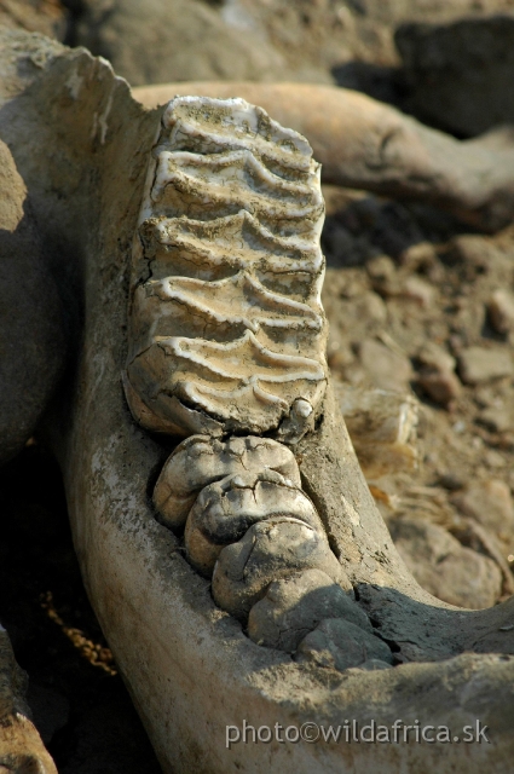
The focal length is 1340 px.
Query: Check the length of the small stone located at (446, 565). Tell me briefly.
Result: I make the small stone located at (446, 565) about 6.4 cm.
Query: Which sits closer to the camera, the small stone located at (446, 565) or the worn tooth crown, in this frame? Tell me briefly.
Result: The closer one is the worn tooth crown.
Query: I need the width of the worn tooth crown. Tell me briefly.
Result: About 6.7 cm, judging by the image.
Query: Calculate the distance from the small stone located at (446, 565) to the worn tooth crown located at (226, 273). Tell me briefly.
Result: Best guess: 22.8 cm.
